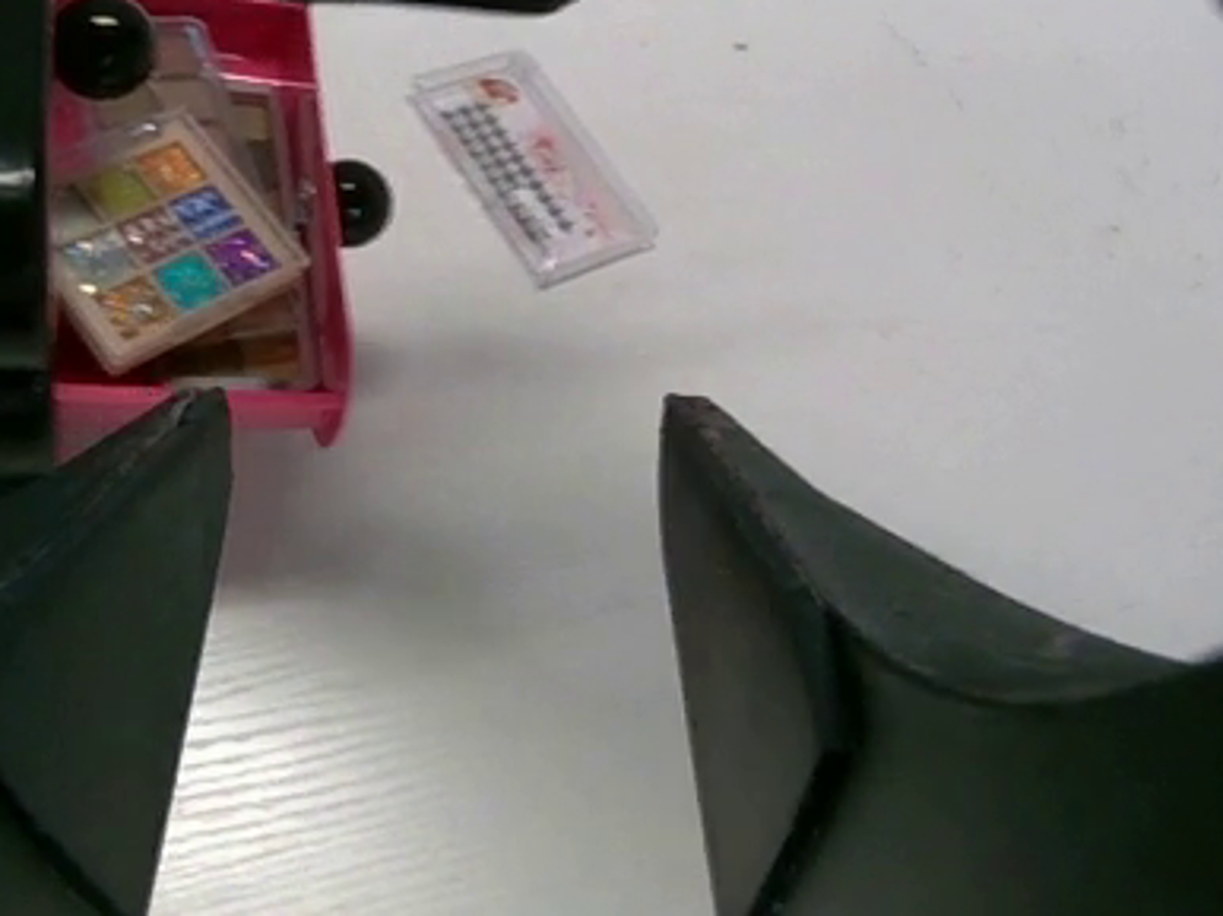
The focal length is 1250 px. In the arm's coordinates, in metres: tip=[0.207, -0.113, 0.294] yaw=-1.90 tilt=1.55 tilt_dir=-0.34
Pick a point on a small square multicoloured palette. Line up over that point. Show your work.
Small square multicoloured palette: pixel (166, 239)
Going straight down, the gripper lands at: (191, 908)
Offset right in the image ≈ -0.042 m
Offset up in the image ≈ 0.163 m
Image right, in the arm's axes = (cos(yaw), sin(yaw)) = (cos(-1.90), sin(-1.90)) = (-0.323, -0.946)
Image up, in the arm's axes = (-sin(yaw), cos(yaw)) = (0.946, -0.323)
Move = offset right * image right + offset up * image up = -0.042 * (-0.323, -0.946) + 0.163 * (0.946, -0.323) = (0.168, -0.013) m
New position = tip + move = (0.207, -0.113) + (0.168, -0.013) = (0.375, -0.126) m
Distance to move = sqrt(0.168^2 + (-0.013)^2) = 0.169 m
Lined up before moving (within 0.02 m)? 0.169 >= 0.02, so no
